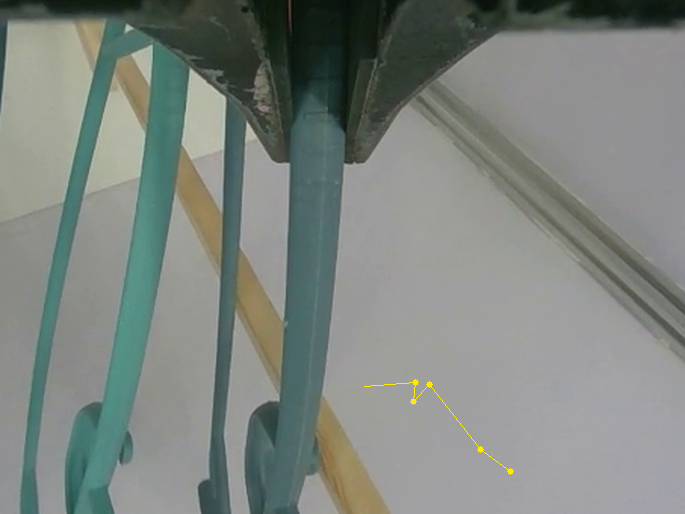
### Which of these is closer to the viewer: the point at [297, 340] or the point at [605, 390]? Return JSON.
{"result": "point at [297, 340]"}

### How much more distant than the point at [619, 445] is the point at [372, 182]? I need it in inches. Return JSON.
{"result_in": 8.0}

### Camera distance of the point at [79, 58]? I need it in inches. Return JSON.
{"result_in": 23.8}

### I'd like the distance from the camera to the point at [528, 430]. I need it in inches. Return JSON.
{"result_in": 20.9}

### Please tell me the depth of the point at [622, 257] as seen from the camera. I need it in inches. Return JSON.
{"result_in": 23.8}

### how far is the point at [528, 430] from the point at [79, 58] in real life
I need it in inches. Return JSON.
{"result_in": 20.5}

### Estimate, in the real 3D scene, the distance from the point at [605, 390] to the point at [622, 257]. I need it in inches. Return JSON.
{"result_in": 5.0}

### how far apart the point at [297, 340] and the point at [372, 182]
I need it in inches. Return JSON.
{"result_in": 23.5}

